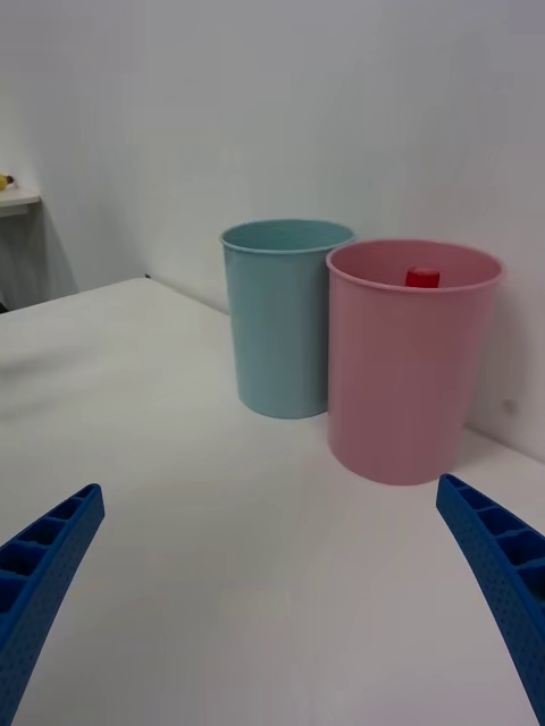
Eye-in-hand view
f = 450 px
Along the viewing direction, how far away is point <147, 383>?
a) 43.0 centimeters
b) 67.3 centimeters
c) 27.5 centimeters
b
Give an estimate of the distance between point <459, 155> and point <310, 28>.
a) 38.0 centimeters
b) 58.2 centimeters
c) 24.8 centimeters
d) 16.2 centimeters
c
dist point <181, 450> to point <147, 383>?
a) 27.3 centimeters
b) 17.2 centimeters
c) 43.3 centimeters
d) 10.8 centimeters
b
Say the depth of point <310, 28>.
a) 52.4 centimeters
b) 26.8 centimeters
a
